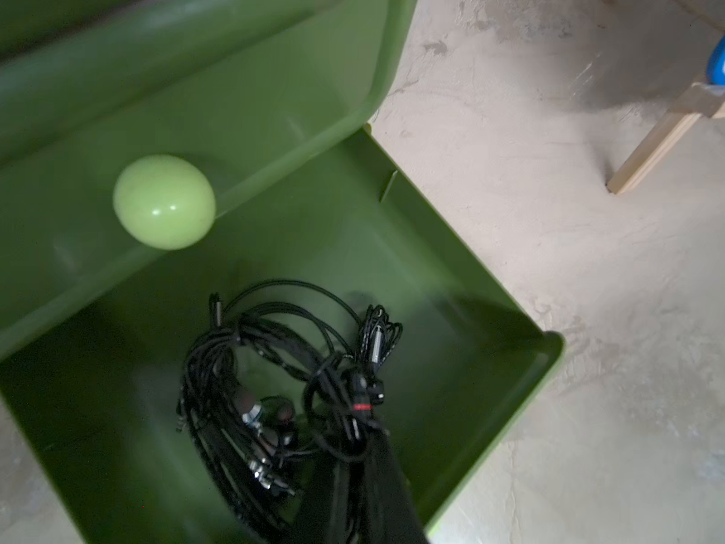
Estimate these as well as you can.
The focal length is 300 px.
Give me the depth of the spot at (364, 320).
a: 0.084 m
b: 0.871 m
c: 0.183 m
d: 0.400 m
c
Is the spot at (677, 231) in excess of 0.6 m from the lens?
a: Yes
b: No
b
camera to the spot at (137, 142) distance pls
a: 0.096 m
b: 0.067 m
b
